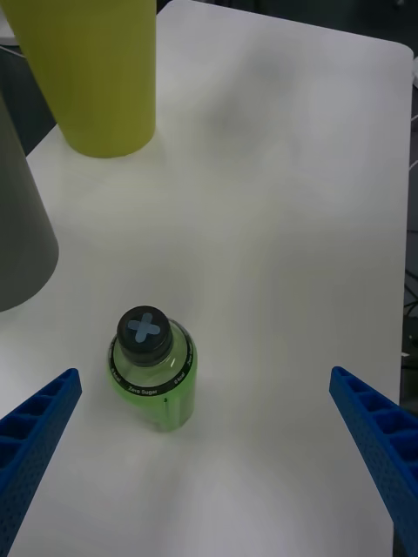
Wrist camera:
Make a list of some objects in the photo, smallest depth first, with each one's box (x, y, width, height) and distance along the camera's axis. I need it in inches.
1. green bottle: [108, 306, 89, 125]; 7.7 in
2. gray cup: [0, 95, 58, 216]; 14.8 in
3. yellow-green cup: [0, 0, 156, 158]; 16.3 in

